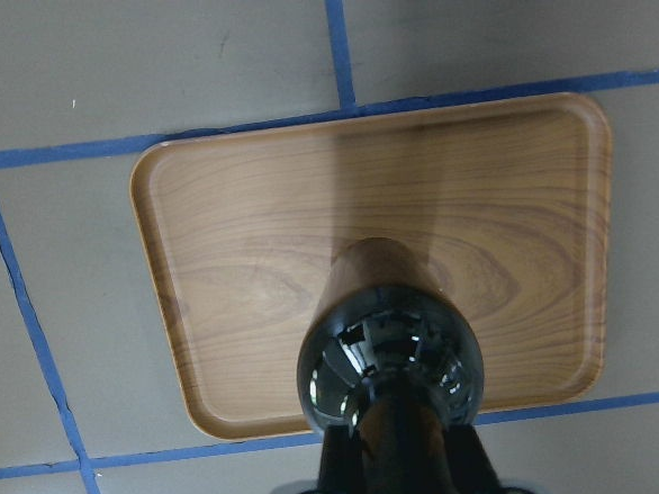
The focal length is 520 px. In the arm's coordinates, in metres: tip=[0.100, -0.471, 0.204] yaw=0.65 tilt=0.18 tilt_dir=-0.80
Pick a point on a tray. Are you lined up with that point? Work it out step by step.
Tray: pixel (494, 190)
Going straight down, the gripper lands at: (370, 266)
Offset right in the picture ≈ 0.084 m
Offset up in the picture ≈ 0.051 m
Picture right, in the arm's axes = (cos(yaw), sin(yaw)) = (cos(0.65), sin(0.65)) = (0.796, 0.605)
Picture up, in the arm's axes = (-sin(yaw), cos(yaw)) = (-0.605, 0.796)
Move = offset right × picture right + offset up × picture up = 0.084 × (0.796, 0.605) + 0.051 × (-0.605, 0.796) = (0.036, 0.091) m
Target = tip + move = (0.100, -0.471) + (0.036, 0.091) = (0.136, -0.380) m
Length of the move = √(0.036² + 0.091²) = 0.098 m
Lined up (within 0.02 m)? 0.098 ≥ 0.02, so no
